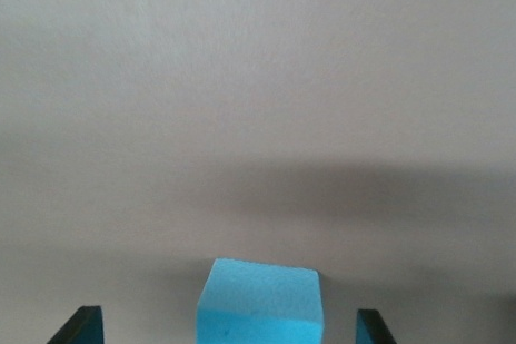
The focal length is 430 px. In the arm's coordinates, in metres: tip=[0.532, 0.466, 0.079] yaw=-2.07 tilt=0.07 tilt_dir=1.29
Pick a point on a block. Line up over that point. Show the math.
Block: pixel (260, 311)
Going straight down, the gripper lands at: (252, 244)
Offset right in the image ≈ 0.008 m
Offset up in the image ≈ -0.017 m
Image right, in the arm's axes = (cos(yaw), sin(yaw)) = (cos(-2.07), sin(-2.07)) = (-0.479, -0.878)
Image up, in the arm's axes = (-sin(yaw), cos(yaw)) = (0.878, -0.479)
Move = offset right × image right + offset up × image up = 0.008 × (-0.479, -0.878) + (-0.017) × (0.878, -0.479) = (-0.019, 0.001) m
New position = tip + move = (0.532, 0.466) + (-0.019, 0.001) = (0.513, 0.467) m
Length of the move = √((-0.019)² + 0.001²) = 0.019 m
Lined up already (within 0.02 m)? 0.019 < 0.02, so yes
